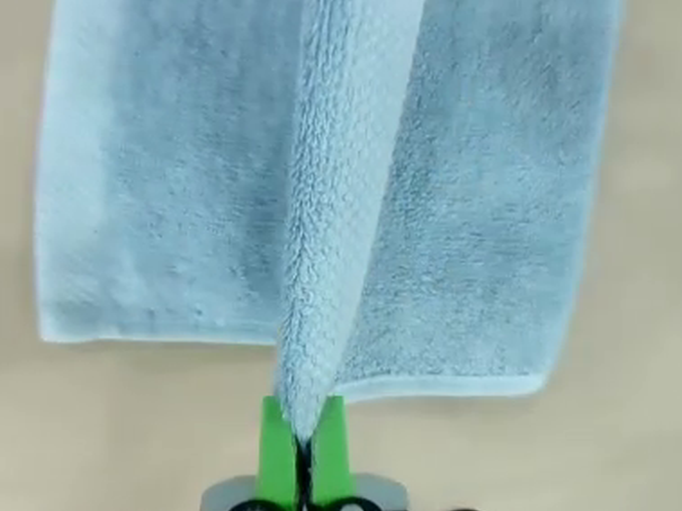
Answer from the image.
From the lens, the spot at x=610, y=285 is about 0.245 m away.
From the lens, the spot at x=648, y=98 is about 0.227 m away.
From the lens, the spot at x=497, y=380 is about 0.238 m away.
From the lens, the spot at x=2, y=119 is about 0.164 m away.
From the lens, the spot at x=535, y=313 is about 0.233 m away.
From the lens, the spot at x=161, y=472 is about 0.210 m away.
